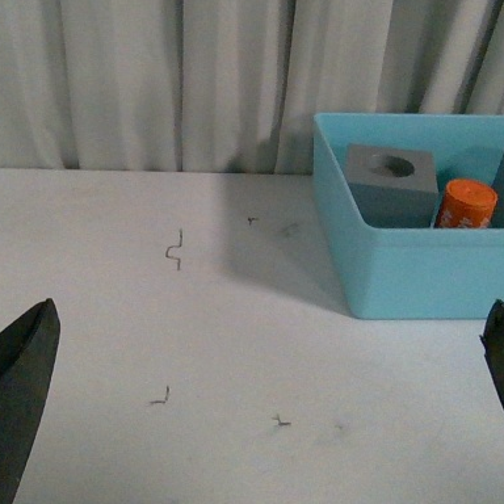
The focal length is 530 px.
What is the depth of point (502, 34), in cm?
56.9
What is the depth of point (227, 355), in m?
0.428
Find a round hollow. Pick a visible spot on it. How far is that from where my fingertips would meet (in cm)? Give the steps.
Where the fingertips would meet: pixel (259, 307), depth ≈ 10.2 cm
Round hollow: pixel (390, 166), depth ≈ 53.7 cm
Forward = object depth - fingertip depth = 53.7 - 10.2 = 43.5 cm
Right of the fingertips ≈ 17.3 cm
Down from the fingertips ≈ -5.3 cm
Total distance = sqrt(forward^2 + right^2 + down^2) = sqrt(43.5^2 + 17.3^2 + (-5.3)^2) = 47.1 cm
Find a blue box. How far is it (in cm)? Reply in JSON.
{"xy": [399, 273], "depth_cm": 42.6}
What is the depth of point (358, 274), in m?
0.439
